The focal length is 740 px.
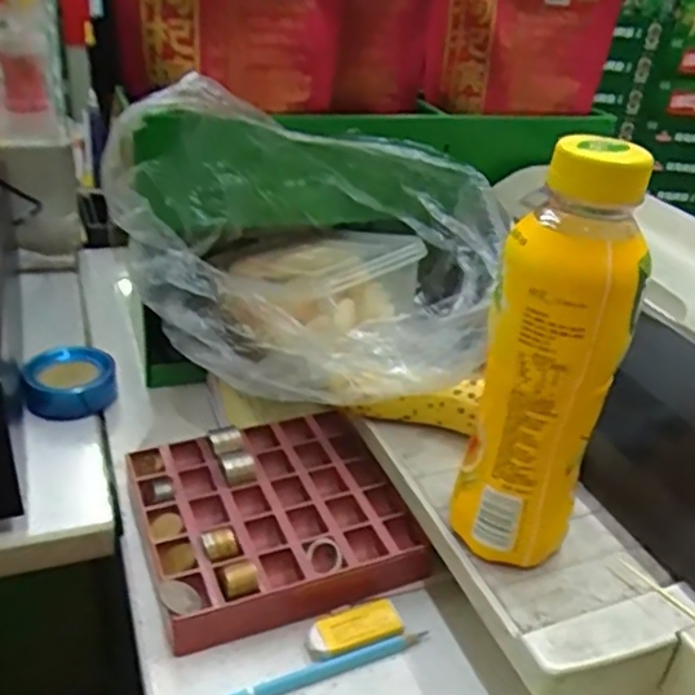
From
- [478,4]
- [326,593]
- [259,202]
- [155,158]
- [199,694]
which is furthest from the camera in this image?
[478,4]

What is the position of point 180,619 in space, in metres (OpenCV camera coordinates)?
(-0.084, 0.137, 0.372)

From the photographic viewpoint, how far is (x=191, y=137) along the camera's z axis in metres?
0.468

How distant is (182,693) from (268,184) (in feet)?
1.138

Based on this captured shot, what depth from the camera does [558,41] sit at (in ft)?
2.054

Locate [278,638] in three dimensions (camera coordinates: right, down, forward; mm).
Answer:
(-37, 156, 396)

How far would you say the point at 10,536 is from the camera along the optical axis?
0.438m

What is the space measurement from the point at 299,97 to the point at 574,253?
0.307 m

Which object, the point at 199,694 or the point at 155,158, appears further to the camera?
the point at 155,158

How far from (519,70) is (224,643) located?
0.508m

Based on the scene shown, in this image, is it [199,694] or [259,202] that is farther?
[259,202]

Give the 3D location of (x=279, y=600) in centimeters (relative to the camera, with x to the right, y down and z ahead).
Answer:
(-3.6, 13.5, 39.5)

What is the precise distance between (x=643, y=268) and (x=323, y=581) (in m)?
0.233

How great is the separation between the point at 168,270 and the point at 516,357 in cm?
25.0

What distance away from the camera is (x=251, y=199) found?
52.8 cm

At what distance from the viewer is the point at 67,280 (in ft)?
2.245

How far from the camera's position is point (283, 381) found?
0.476 m

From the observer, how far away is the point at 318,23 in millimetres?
535

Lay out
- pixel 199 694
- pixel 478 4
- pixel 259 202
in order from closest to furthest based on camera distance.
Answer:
pixel 199 694 < pixel 259 202 < pixel 478 4

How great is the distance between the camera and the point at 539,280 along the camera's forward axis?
0.323 m

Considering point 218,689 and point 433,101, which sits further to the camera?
point 433,101

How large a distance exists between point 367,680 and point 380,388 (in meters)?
0.166

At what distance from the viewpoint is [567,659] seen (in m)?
0.332
